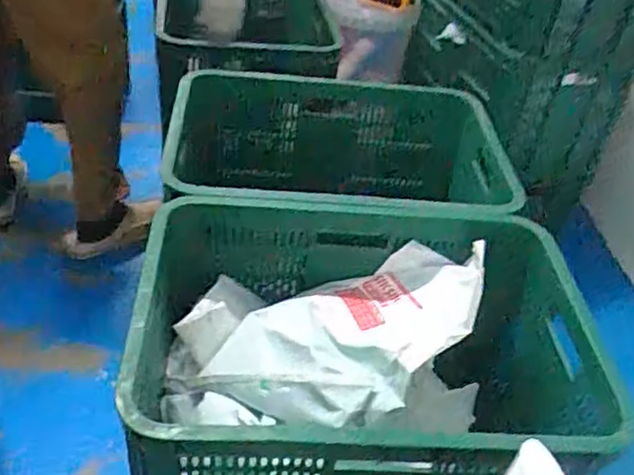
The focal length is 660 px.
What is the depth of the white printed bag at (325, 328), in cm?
84.4
